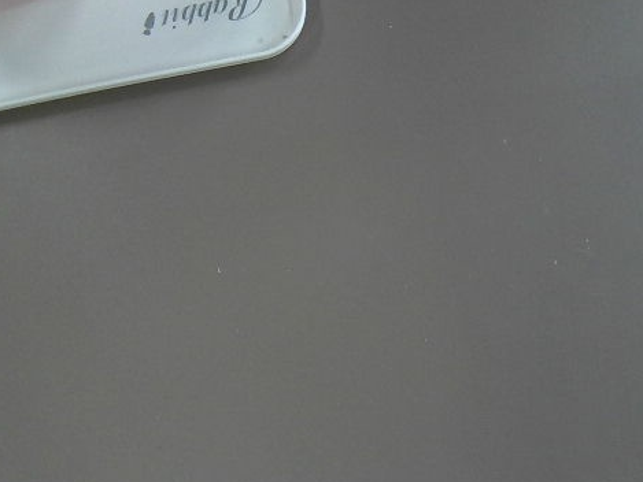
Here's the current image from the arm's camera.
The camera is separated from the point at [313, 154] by 43.6 cm.
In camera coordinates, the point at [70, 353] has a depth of 43.6 cm.
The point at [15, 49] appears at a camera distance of 46.6 cm.
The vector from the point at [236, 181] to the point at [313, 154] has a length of 5.5 cm.
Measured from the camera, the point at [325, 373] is 41.5 cm away.
